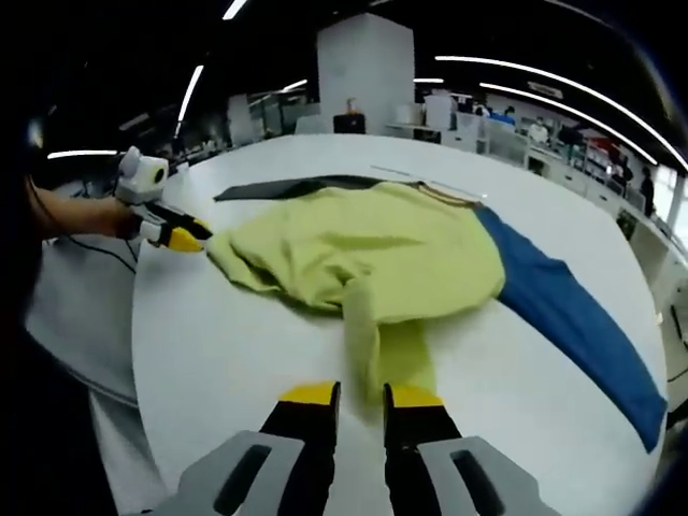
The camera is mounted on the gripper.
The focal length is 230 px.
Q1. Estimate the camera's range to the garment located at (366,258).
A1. About 22.3 centimetres

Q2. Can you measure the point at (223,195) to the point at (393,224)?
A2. About 43.3 centimetres

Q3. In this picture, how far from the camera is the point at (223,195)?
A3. About 45.7 centimetres

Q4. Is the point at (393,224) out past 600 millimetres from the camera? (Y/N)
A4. N

